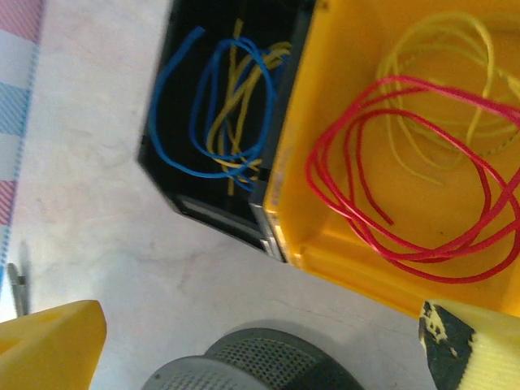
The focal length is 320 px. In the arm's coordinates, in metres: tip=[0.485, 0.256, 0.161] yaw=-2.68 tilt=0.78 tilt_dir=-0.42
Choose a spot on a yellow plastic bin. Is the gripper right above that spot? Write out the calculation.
Yellow plastic bin: pixel (353, 32)
Where the gripper would land: (357, 277)
Error right in the picture: about 0.010 m
Error up in the picture: about 0.132 m
Picture right, in the arm's axes = (cos(yaw), sin(yaw)) = (cos(-2.68), sin(-2.68)) = (-0.895, -0.445)
Picture up, in the arm's axes = (-sin(yaw), cos(yaw)) = (0.445, -0.895)
Move = error right * picture right + error up * picture up = 0.010 * (-0.895, -0.445) + 0.132 * (0.445, -0.895) = (0.050, -0.123) m
Target = tip + move = (0.485, 0.256) + (0.050, -0.123) = (0.535, 0.133) m
Distance to move = sqrt(0.050^2 + (-0.123)^2) = 0.133 m
Lined up (within 0.02 m)? 0.133 >= 0.02, so no
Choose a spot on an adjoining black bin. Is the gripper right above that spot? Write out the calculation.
Adjoining black bin: pixel (271, 20)
Where the gripper would land: (357, 277)
Error right in the picture: about -0.059 m
Error up in the picture: about 0.185 m
Picture right, in the arm's axes = (cos(yaw), sin(yaw)) = (cos(-2.68), sin(-2.68)) = (-0.895, -0.445)
Picture up, in the arm's axes = (-sin(yaw), cos(yaw)) = (0.445, -0.895)
Move = error right * picture right + error up * picture up = -0.059 * (-0.895, -0.445) + 0.185 * (0.445, -0.895) = (0.135, -0.139) m
Target = tip + move = (0.485, 0.256) + (0.135, -0.139) = (0.620, 0.117) m
Distance to move = sqrt(0.135^2 + (-0.139)^2) = 0.194 m
Lined up (within 0.02 m)? 0.194 >= 0.02, so no
